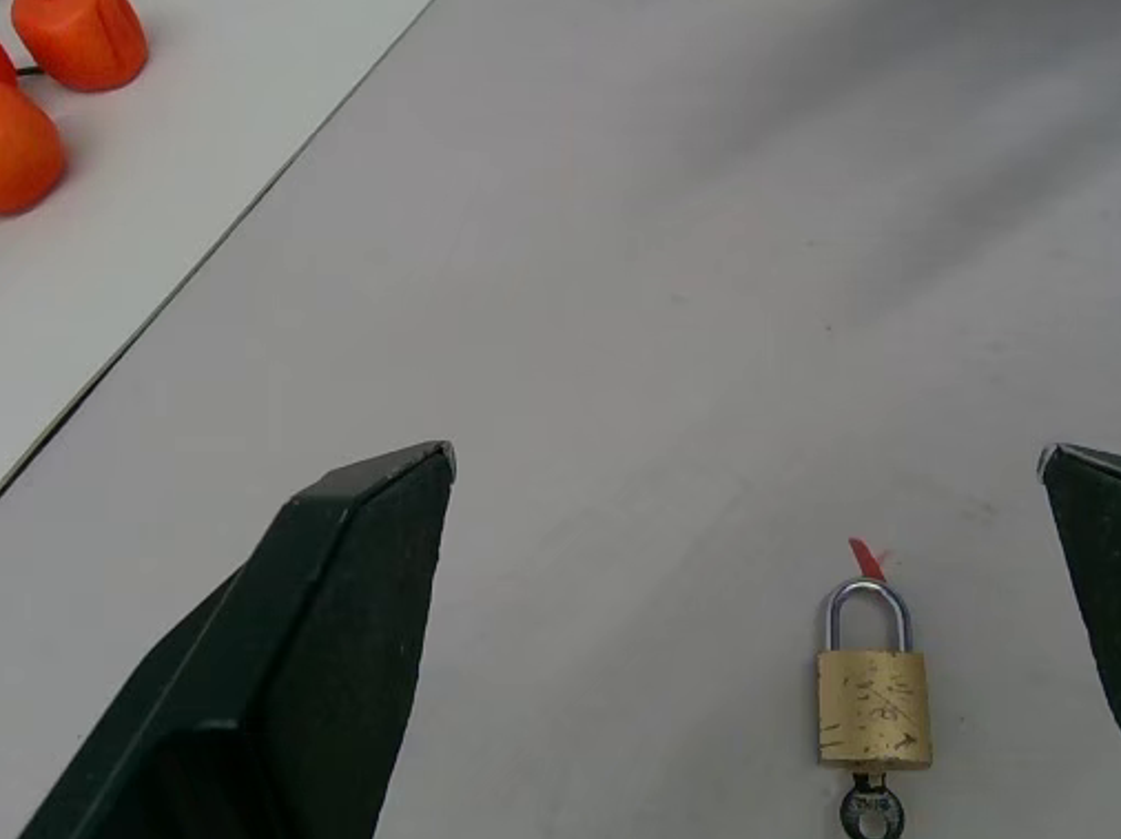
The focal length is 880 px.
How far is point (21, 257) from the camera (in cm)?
27.3
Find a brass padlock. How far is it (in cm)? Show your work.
Location: (876, 727)
Endpoints: (821, 714), (927, 710)
Size in the image = sqrt((927 - 821)^2 + (714 - 710)^2) = 106 px
Actual size ≈ 2.1 cm
Depth = focal length * actual size / size in the image = 880 * 2.1 / 106 = 17.4 cm
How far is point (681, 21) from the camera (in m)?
0.322
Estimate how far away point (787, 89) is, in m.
0.296
